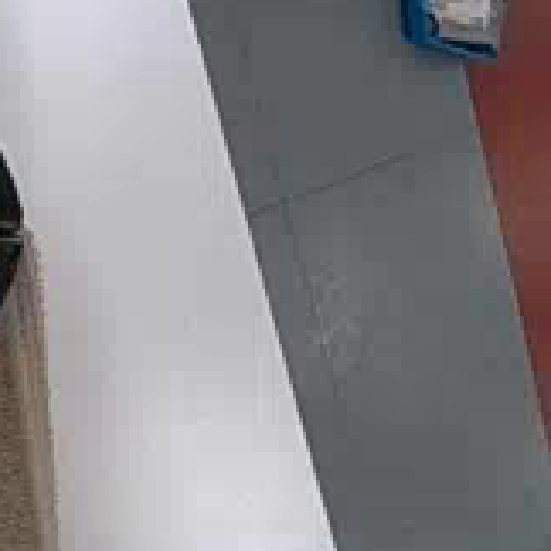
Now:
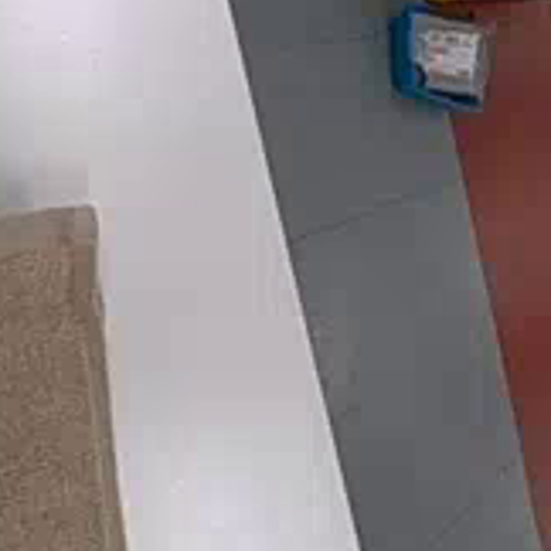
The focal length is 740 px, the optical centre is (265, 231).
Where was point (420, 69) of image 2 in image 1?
[432, 18]
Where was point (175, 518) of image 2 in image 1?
[104, 447]
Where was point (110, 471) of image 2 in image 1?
[27, 395]
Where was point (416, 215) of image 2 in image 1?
[429, 169]
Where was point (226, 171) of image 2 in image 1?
[159, 89]
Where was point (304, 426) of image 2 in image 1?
[251, 357]
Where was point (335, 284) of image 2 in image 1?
[344, 238]
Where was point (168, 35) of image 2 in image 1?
out of view
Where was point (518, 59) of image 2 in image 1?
[537, 7]
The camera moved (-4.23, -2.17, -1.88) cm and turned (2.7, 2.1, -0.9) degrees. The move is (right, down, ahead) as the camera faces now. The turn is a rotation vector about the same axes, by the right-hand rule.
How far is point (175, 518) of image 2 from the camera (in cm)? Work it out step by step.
In image 1: (104, 447)
Lens distortion: small
Corrected for the turn = (104, 447) rotated by (-2.7, -2.1, 0.9) degrees = (69, 485)
Shift in x = 69 - 175 = -106 px
Pixels from centre = 69 - 265 = -196 px
Depth = (focal length * move right - pixels from centre * move ahead) / shift = (740 * (-4.23) - (-196) * (-1.88)) / (-106) = (-3130.2 - 368.48) / (-106) = -3498.68 / (-106) = 33.0 cm
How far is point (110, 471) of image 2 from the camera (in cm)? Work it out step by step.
In image 1: (27, 395)
Lens distortion: small
Corrected for the turn = (27, 395) rotated by (-2.7, -2.1, 0.9) degrees = (-9, 430)
Shift in x = -9 - 110 = -119 px
Pixels from centre = -9 - 265 = -274 px
Depth = (focal length * move right - pixels from centre * move ahead) / shift = (740 * (-4.23) - (-274) * (-1.88)) / (-119) = (-3130.2 - 515.12) / (-119) = -3645.32 / (-119) = 30.6 cm
